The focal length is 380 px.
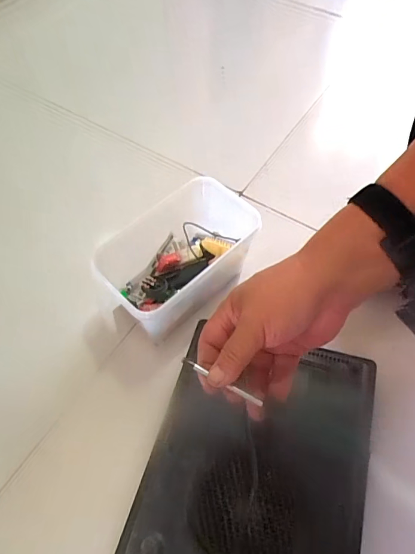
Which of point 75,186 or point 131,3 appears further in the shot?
point 131,3

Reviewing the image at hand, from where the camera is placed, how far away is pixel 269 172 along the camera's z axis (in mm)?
820

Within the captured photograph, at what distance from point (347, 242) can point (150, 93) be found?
1.58 m

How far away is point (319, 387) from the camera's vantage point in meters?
0.52

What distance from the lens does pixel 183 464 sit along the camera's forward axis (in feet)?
1.59

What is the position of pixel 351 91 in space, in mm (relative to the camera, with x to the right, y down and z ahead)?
(514, -661, 1363)

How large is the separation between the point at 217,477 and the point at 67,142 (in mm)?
865

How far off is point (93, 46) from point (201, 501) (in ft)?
5.07

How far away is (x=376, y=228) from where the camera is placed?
26.8 centimetres

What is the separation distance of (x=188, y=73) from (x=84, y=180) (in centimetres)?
95.2

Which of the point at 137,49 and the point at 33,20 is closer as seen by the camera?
the point at 33,20

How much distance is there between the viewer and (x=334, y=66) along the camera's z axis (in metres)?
1.56

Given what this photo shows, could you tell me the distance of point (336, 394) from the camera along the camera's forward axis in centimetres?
52.3

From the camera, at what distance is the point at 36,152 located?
3.192 feet

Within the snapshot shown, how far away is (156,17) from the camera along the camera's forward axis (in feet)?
4.97

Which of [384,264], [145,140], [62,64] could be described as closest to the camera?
[384,264]

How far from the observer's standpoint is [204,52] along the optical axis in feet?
5.50

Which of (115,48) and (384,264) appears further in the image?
(115,48)

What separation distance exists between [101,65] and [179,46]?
1.218ft

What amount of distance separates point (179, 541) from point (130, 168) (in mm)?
906

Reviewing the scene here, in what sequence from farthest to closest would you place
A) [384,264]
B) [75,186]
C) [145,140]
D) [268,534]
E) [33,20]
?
[145,140], [33,20], [75,186], [268,534], [384,264]

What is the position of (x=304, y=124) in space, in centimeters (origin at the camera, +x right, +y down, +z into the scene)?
(23.4, -36.7, 92.0)

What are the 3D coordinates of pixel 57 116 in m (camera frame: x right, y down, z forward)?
(-0.370, -0.396, 0.941)
